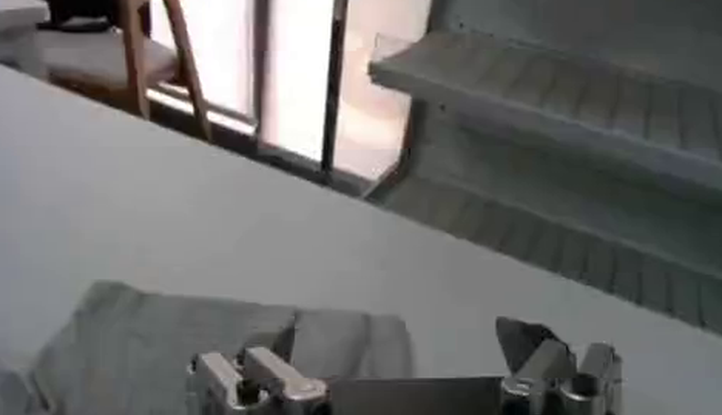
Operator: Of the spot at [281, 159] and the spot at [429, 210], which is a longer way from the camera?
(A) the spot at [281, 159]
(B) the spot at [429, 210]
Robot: A
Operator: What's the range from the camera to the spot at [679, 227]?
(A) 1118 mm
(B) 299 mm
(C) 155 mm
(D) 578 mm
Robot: A
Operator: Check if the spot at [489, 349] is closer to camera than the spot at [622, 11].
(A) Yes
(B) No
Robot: A
